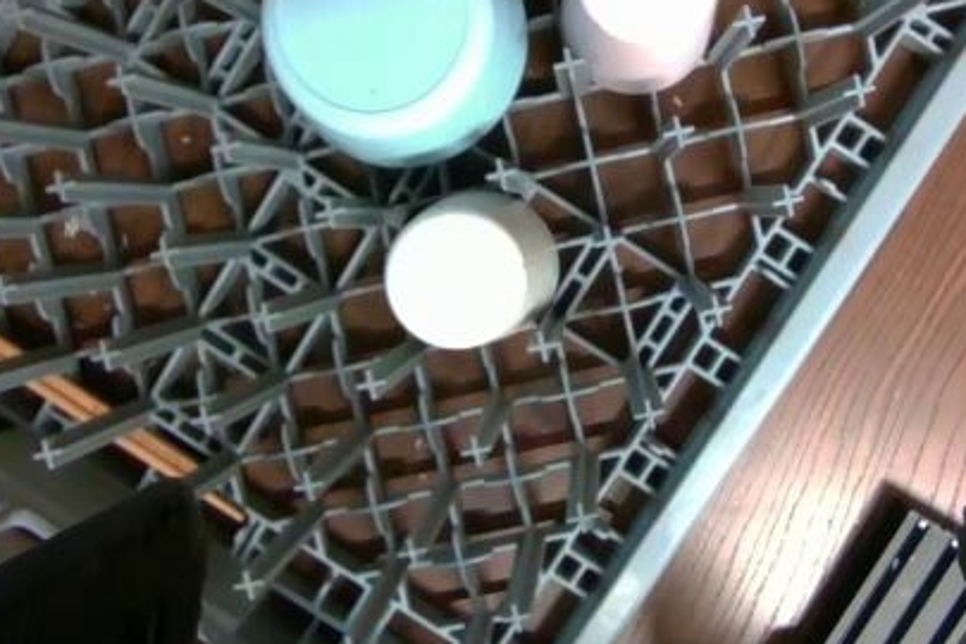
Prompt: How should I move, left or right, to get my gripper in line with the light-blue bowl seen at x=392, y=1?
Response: left

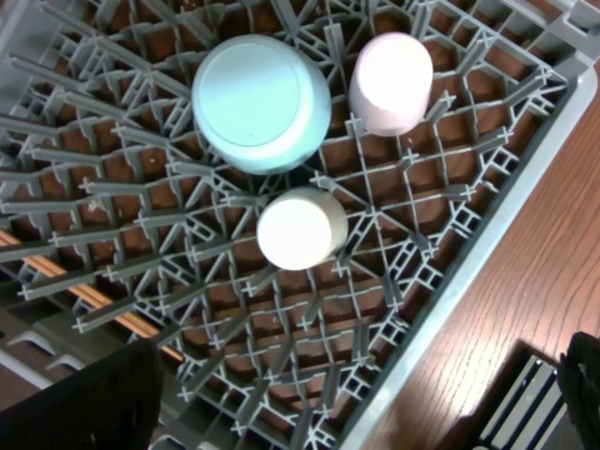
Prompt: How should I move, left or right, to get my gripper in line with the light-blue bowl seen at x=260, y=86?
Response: left

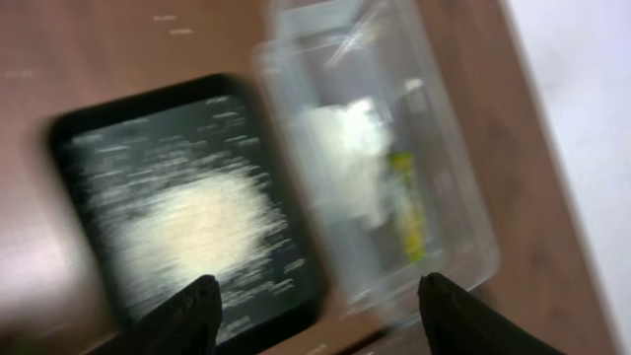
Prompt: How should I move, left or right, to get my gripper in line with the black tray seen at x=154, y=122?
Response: left

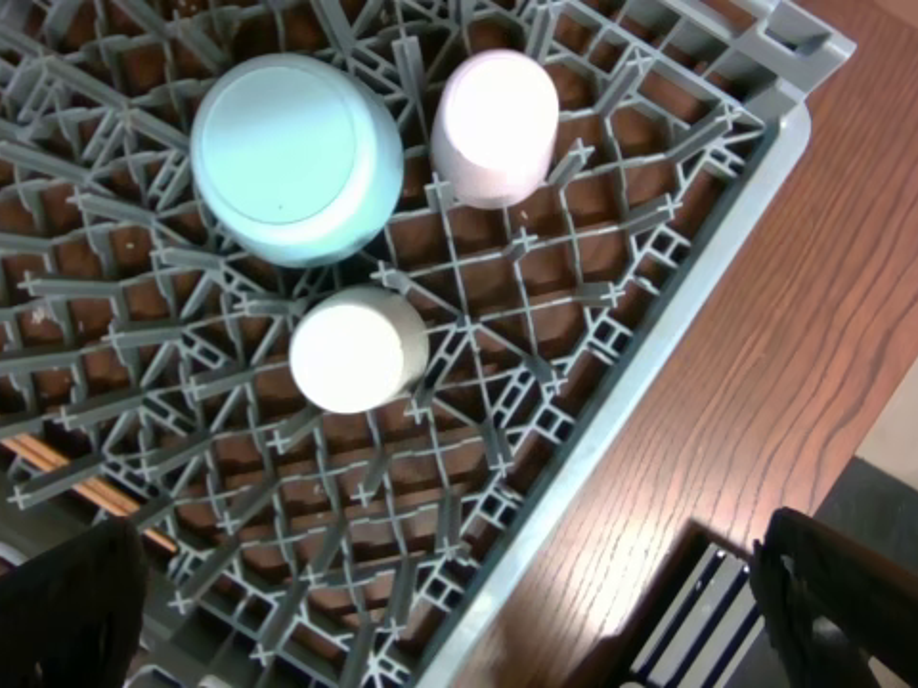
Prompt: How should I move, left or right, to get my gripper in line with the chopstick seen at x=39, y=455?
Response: left

